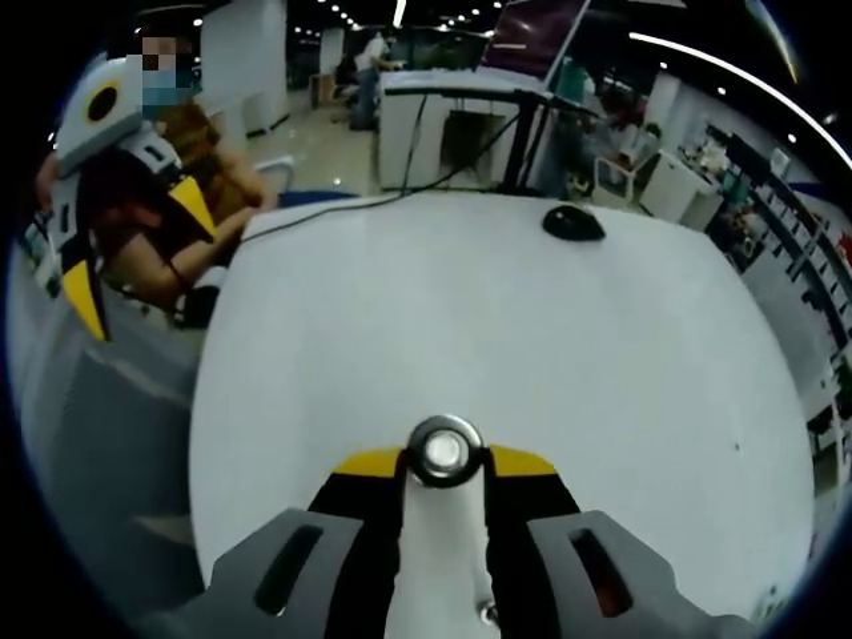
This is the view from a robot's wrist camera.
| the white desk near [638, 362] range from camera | 24.5 cm |
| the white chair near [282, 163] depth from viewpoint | 73.7 cm |
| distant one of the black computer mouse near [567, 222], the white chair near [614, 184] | the white chair |
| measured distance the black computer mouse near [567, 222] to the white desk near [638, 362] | 21.0 cm |
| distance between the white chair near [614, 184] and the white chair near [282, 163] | 185.6 cm |
